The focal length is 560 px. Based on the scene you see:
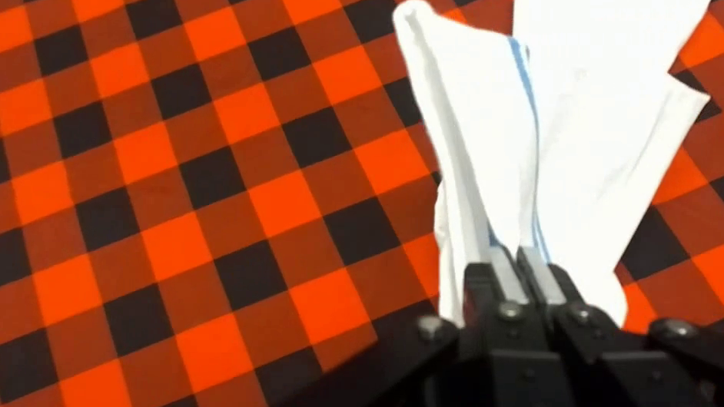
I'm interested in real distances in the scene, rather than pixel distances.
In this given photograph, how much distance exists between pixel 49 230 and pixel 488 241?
37.2 centimetres

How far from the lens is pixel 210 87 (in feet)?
1.484

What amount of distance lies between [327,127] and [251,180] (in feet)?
0.221

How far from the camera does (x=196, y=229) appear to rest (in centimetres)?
40.9

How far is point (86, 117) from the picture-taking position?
0.461 m

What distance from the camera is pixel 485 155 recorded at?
0.575 ft

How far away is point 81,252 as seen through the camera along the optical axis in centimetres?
41.9

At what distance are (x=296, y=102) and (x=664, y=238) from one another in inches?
10.96

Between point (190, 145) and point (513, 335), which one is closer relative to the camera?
point (513, 335)

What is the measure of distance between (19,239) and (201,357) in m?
0.172

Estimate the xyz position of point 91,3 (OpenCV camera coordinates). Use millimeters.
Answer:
(-227, -168, 502)

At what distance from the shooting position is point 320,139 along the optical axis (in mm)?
421

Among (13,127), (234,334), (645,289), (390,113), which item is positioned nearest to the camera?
(645,289)

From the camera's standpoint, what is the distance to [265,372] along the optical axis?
36.5cm

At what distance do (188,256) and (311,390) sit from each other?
0.322 metres

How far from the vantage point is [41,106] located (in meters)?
0.472

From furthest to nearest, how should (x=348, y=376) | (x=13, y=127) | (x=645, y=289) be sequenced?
(x=13, y=127), (x=645, y=289), (x=348, y=376)

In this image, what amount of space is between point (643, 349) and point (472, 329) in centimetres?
3.7

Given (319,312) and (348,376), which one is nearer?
(348,376)

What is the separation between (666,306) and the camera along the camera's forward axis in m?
0.339

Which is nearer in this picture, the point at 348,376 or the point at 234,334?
the point at 348,376

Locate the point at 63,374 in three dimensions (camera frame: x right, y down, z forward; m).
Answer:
(-0.198, 0.115, 0.389)

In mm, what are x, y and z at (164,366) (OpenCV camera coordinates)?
(-129, 108, 378)
